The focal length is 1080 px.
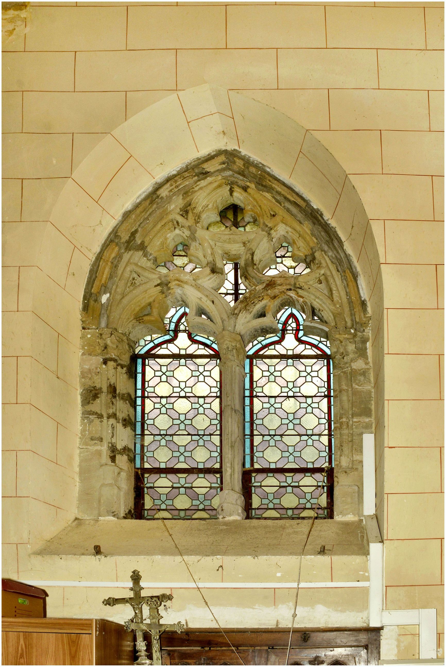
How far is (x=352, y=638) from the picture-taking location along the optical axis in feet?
17.6

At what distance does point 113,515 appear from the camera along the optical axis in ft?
19.4

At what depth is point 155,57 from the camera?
20.0ft

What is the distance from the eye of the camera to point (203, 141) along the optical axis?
641cm

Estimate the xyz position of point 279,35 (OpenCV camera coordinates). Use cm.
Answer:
(32, -167, 609)

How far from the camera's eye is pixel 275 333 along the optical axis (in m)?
6.42

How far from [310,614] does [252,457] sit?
3.74ft

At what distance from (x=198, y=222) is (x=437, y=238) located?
5.06 feet

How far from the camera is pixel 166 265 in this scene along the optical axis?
22.0 ft

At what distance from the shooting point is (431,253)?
18.7ft

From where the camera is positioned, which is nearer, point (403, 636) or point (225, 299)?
point (403, 636)

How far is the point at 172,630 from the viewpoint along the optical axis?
5117 mm

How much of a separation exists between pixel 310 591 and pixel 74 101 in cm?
297

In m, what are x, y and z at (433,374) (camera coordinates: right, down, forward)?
(1.08, 0.21, 5.54)

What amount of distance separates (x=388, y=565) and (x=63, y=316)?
7.42 feet

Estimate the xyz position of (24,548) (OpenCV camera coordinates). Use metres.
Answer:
(-1.01, 1.10, 5.53)

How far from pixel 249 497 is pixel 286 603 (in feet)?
2.90

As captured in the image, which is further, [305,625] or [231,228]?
[231,228]

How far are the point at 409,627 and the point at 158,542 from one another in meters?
1.35

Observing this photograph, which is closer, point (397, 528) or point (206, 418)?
point (397, 528)

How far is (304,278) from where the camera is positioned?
6.38 m
